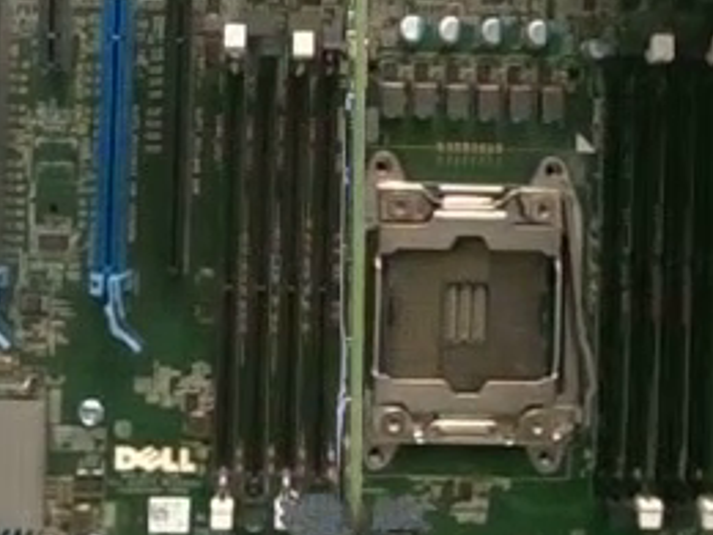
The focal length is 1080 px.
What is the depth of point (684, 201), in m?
0.35
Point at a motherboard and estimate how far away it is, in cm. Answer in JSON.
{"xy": [281, 198], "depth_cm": 35.1}
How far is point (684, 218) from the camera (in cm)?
35.4
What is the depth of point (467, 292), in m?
0.35
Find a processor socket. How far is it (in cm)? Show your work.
Position in the image: (475, 322)
Endpoints: (474, 185), (474, 445)
Size in the image = 445 - 185 = 260 px
Actual size ~ 8.4 cm
Depth = focal length * actual size / size in the image = 1080 * 8.4 / 260 = 34.9 cm
